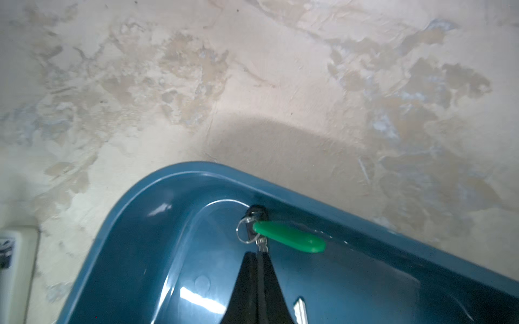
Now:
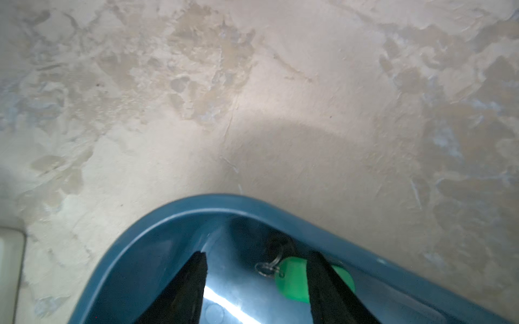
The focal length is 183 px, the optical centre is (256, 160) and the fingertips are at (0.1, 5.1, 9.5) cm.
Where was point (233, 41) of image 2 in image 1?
[211, 60]
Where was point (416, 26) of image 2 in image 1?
[354, 39]
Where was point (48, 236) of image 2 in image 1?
[59, 231]
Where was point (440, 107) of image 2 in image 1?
[377, 100]
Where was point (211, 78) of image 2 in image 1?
[194, 90]
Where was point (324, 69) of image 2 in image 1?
[284, 77]
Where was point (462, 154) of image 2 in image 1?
[398, 135]
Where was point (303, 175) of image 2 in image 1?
[272, 162]
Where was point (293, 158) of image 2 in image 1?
[263, 148]
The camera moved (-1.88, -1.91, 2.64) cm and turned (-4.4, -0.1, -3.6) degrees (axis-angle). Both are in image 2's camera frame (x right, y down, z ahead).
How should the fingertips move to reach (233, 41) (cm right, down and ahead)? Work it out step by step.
Same point in image 1: (211, 60)
Lens distortion: small
Corrected for the turn = (211, 60) rotated by (4.4, 0.1, 3.6) degrees = (216, 38)
Disparity in x = 216 - 233 = -17 px
Pixels from centre = 216 - 256 = -40 px
Depth = (focal length * move right - pixels from centre * move ahead) / disparity = (183 * (-1.88) - (-40) * 2.64) / (-17) = (-344.04 - (-105.6)) / (-17) = -238.44 / (-17) = 14.0 cm
Right of the camera ≈ -1.7 cm
Down from the camera ≈ -8.5 cm
Offset = (right, down, depth) - fingertips = (-1.7, -8.5, 14.0) - (0.1, 5.1, 9.5) = (-1.8, -13.6, 4.5) cm
Would closing now pinch that exact spot? no
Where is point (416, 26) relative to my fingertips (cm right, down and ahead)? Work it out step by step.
Same point in image 1: (354, 39)
Lens distortion: small
Corrected for the turn = (354, 39) rotated by (4.4, 0.1, 3.6) degrees = (368, 25)
Disparity in x = 368 - 416 = -48 px
Pixels from centre = 368 - 256 = 112 px
Depth = (focal length * move right - pixels from centre * move ahead) / disparity = (183 * (-1.88) - 112 * 2.64) / (-48) = (-344.04 - 295.68) / (-48) = -639.72 / (-48) = 13.3 cm
Right of the camera ≈ 11.7 cm
Down from the camera ≈ -9.2 cm
Offset = (right, down, depth) - fingertips = (11.7, -9.2, 13.3) - (0.1, 5.1, 9.5) = (11.6, -14.3, 3.8) cm
Would closing now pinch that exact spot? no
